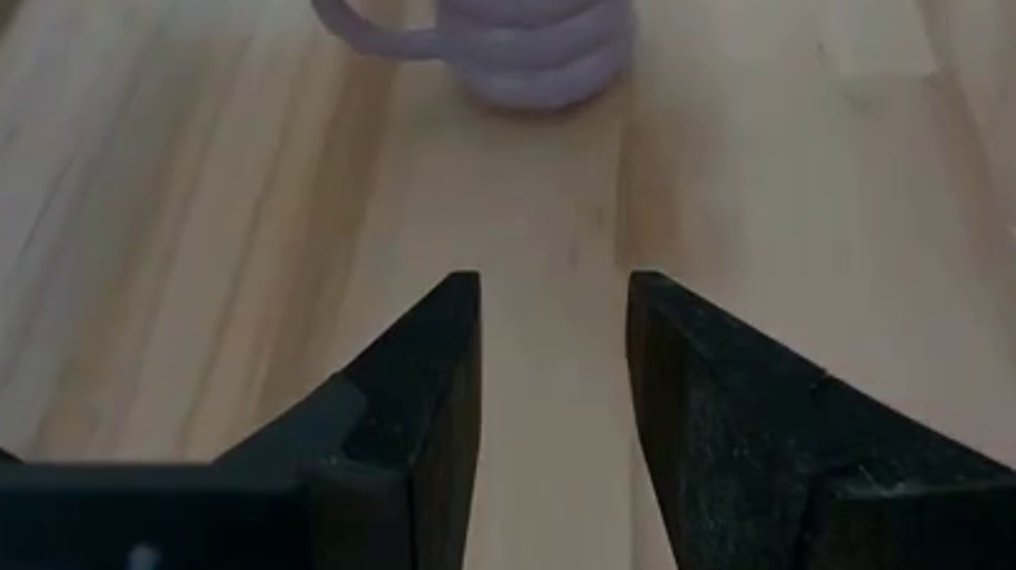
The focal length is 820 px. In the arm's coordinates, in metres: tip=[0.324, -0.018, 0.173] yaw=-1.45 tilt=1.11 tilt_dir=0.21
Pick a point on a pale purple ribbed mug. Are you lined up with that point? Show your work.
Pale purple ribbed mug: pixel (525, 3)
Spot straight below the gripper: below the image
Error right in the image: about -0.012 m
Error up in the image: about 0.189 m
Image right, in the arm's axes = (cos(yaw), sin(yaw)) = (cos(-1.45), sin(-1.45)) = (0.121, -0.993)
Image up, in the arm's axes = (-sin(yaw), cos(yaw)) = (0.993, 0.121)
Move = error right * image right + error up * image up = -0.012 * (0.121, -0.993) + 0.189 * (0.993, 0.121) = (0.186, 0.035) m
New position = tip + move = (0.324, -0.018) + (0.186, 0.035) = (0.510, 0.017) m
Length of the move = sqrt(0.186^2 + 0.035^2) = 0.189 m
Lined up (within 0.02 m)? 0.189 >= 0.02, so no
